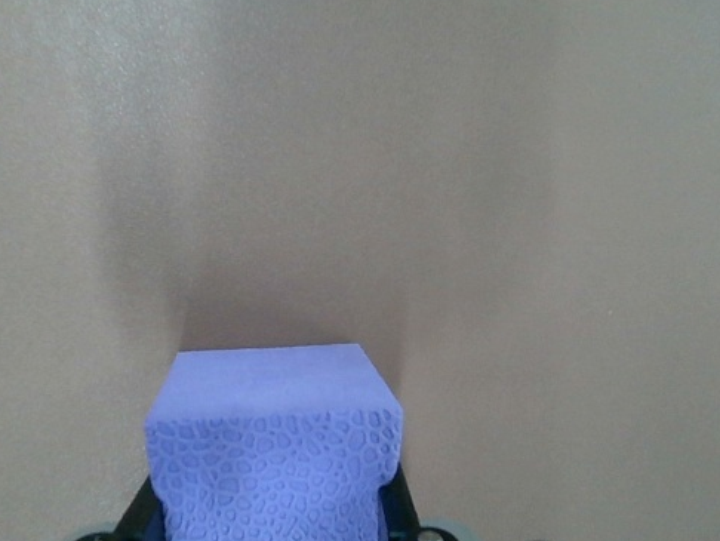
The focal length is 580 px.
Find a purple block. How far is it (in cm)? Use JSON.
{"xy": [273, 443], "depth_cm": 12.9}
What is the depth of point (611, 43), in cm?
18.8
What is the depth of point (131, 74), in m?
0.175
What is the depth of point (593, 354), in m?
0.204
